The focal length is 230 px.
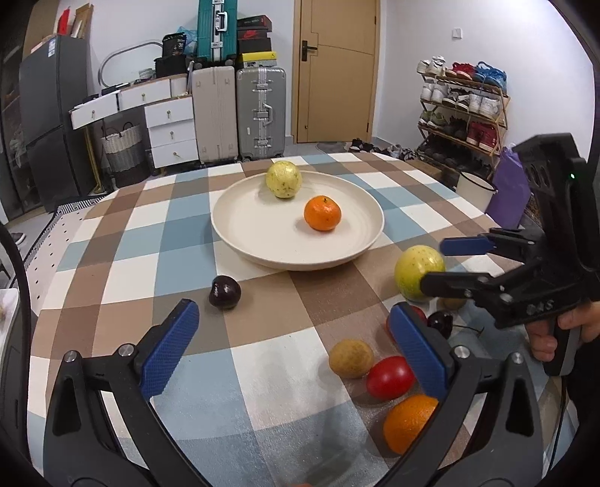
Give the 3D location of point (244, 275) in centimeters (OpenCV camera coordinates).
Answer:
(-5.3, 4.2, 24.0)

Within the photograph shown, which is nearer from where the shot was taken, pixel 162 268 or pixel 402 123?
pixel 162 268

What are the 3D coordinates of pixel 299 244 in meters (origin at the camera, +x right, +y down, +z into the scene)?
(0.007, 0.011, 0.280)

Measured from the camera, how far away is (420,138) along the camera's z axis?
2.177 meters

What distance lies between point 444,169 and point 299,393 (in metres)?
1.975

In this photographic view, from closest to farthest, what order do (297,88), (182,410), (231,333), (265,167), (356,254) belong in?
(182,410) → (231,333) → (356,254) → (265,167) → (297,88)

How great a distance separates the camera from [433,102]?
140.4 centimetres

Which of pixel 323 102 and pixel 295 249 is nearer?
pixel 295 249

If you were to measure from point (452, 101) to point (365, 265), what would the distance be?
179.9 cm

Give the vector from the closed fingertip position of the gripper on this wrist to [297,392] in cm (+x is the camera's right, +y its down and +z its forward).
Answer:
(0.3, 8.2, 1.3)

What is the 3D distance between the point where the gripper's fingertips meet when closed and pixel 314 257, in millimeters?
133

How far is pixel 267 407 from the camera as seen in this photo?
133 mm

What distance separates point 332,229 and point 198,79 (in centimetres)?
179.2

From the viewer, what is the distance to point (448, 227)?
32.6cm

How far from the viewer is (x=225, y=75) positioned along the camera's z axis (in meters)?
1.455

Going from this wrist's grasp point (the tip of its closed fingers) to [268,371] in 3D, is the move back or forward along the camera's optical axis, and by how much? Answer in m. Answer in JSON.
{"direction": "forward", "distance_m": 0.026}

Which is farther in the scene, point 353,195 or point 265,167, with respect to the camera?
point 265,167

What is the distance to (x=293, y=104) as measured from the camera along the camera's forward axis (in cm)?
238.0

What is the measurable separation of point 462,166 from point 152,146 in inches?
98.09

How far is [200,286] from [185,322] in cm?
14.5

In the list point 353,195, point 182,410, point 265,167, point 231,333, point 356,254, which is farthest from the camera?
point 265,167

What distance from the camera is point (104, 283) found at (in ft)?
0.687

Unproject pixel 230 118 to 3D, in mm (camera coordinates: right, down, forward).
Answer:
(-527, -975, 1705)

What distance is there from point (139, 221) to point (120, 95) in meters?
1.659

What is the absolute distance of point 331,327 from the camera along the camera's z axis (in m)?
0.191

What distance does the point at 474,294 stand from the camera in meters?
0.126

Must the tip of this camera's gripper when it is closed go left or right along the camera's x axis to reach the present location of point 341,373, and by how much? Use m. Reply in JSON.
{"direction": "right", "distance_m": 0.035}
